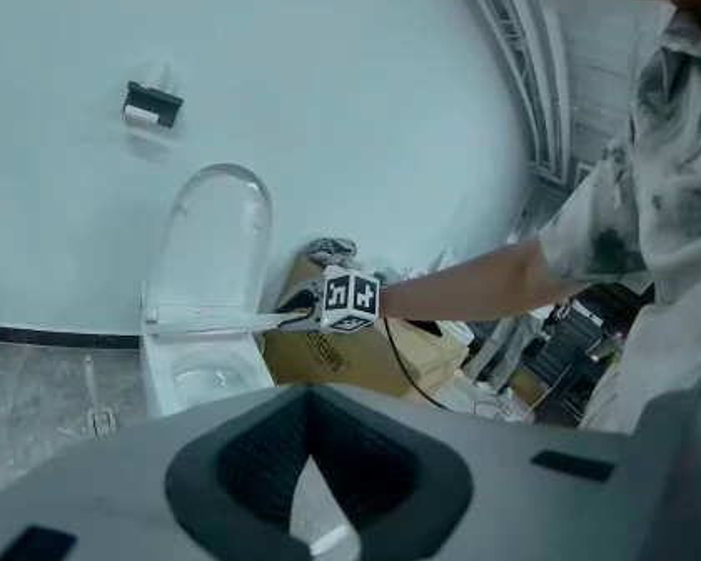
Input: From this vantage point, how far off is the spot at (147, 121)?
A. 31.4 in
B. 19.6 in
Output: B. 19.6 in
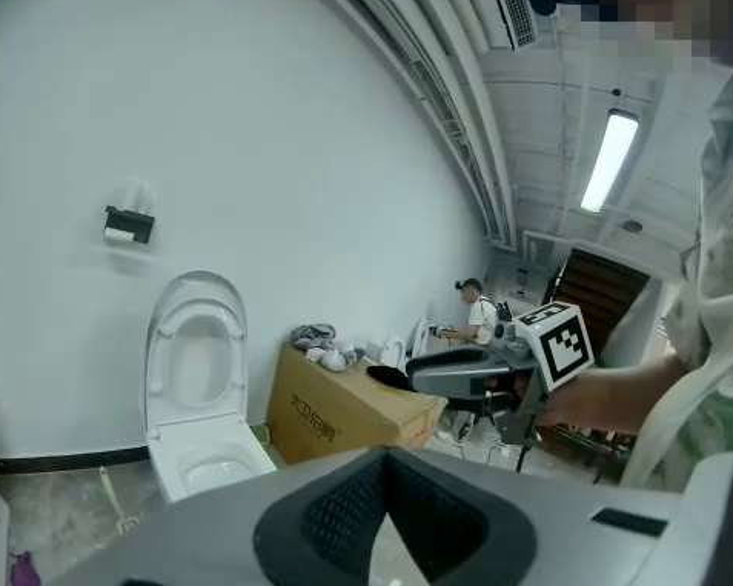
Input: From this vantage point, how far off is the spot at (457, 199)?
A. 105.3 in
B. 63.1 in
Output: A. 105.3 in
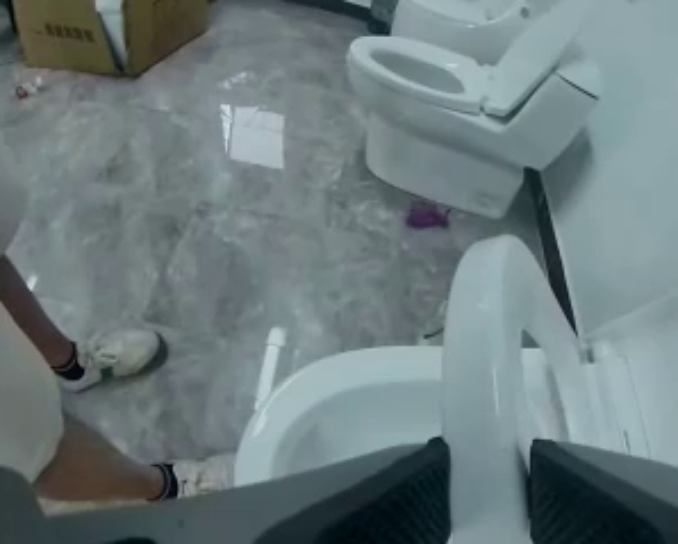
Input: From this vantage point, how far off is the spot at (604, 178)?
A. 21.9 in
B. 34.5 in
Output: B. 34.5 in
